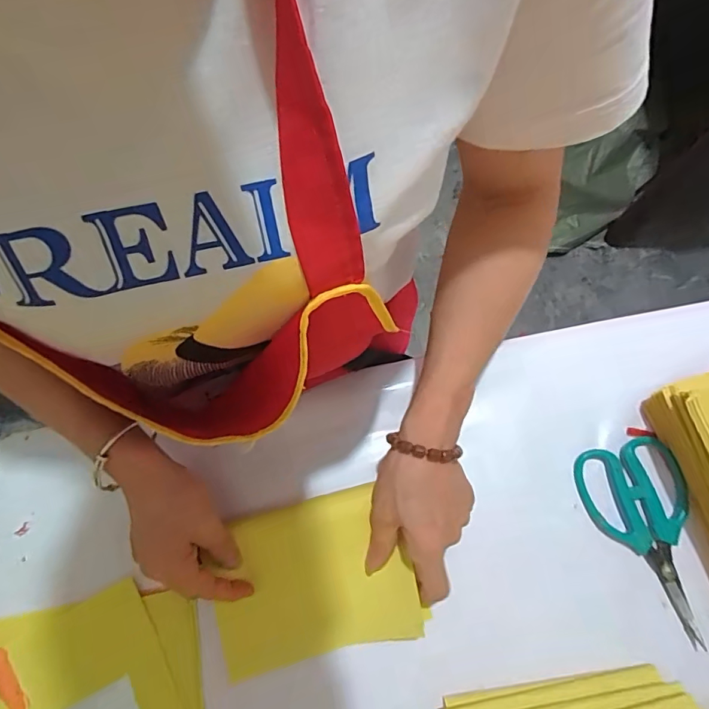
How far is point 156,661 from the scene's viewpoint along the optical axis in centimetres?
35.2

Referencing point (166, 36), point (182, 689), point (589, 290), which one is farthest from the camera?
point (589, 290)

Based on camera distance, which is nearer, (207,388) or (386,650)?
(207,388)

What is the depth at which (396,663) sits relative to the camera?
36.3 centimetres

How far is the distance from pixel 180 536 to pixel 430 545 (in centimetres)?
17.5

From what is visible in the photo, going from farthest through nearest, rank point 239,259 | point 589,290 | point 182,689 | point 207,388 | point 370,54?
point 589,290 → point 182,689 → point 207,388 → point 239,259 → point 370,54

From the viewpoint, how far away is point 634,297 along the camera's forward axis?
1.412 metres

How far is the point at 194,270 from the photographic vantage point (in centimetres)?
17.3

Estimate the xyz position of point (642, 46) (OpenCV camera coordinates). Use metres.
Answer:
(0.132, -0.141, 0.218)

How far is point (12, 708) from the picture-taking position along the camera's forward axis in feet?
1.125

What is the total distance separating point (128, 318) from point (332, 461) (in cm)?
26.0

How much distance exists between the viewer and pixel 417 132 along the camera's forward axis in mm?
182

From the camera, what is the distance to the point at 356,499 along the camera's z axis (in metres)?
0.391

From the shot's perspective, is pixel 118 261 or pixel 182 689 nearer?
pixel 118 261

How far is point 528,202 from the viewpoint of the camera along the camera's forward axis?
30.9cm

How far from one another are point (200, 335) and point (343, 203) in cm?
8.4

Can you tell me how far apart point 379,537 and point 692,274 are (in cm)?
158.5

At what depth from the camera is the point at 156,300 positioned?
0.177 m

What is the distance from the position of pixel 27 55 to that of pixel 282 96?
0.235ft

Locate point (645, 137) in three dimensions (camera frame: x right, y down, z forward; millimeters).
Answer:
(857, -638, 1400)

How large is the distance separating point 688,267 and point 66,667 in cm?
182.5

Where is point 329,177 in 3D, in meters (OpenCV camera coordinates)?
(-0.009, -0.061, 0.159)

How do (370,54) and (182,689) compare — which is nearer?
(370,54)
